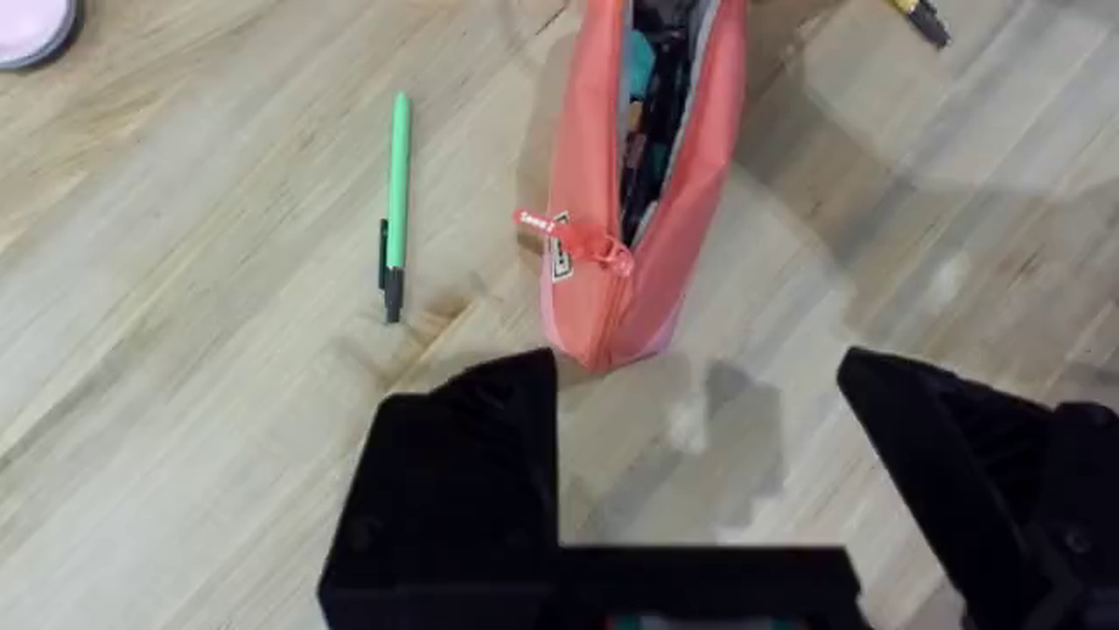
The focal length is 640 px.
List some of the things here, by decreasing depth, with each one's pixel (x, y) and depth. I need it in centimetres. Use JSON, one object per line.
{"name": "green pen", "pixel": [394, 228], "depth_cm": 38.7}
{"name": "coral pencil case", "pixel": [647, 132], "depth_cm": 37.5}

